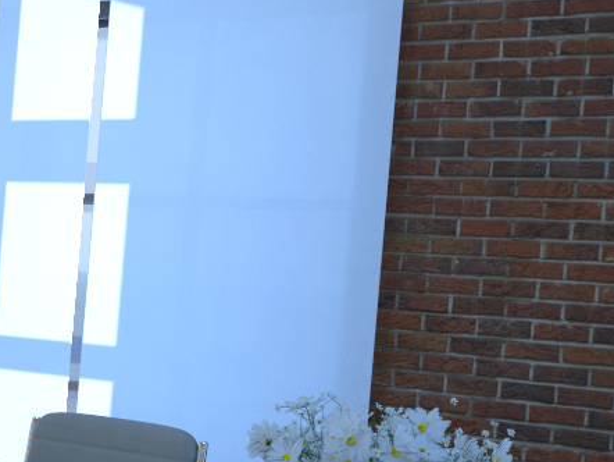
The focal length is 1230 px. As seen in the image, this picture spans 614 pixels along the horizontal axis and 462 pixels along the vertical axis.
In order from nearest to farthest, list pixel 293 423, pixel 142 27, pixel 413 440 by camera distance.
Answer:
pixel 413 440 → pixel 293 423 → pixel 142 27

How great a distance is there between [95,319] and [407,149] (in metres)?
1.37

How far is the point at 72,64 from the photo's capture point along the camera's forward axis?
487cm

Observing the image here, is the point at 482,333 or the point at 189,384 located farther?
the point at 189,384

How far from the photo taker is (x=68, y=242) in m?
4.79

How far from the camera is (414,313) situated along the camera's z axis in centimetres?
423

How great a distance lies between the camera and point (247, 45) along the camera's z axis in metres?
4.54

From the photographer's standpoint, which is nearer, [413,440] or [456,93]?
[413,440]

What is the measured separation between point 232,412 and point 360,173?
0.97m

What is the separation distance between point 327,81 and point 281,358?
982 mm

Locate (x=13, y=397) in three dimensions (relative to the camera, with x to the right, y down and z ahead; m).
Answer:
(-1.18, 0.66, 4.83)

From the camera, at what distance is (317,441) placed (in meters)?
1.50

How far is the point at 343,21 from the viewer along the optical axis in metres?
4.38

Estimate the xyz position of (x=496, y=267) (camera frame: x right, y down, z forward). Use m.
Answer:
(0.62, 0.12, 4.12)

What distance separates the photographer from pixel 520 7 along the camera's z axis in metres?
4.19

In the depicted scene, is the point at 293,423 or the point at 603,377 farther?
the point at 603,377

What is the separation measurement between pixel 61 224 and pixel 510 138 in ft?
5.84

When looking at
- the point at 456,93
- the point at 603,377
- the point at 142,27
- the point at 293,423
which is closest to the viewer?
the point at 293,423

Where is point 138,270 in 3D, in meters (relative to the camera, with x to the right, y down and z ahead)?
(-0.64, 0.15, 4.64)

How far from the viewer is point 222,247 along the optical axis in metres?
4.49

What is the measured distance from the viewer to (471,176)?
420 cm

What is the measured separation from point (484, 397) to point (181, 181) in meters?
1.38

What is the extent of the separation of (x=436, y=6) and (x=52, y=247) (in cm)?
174
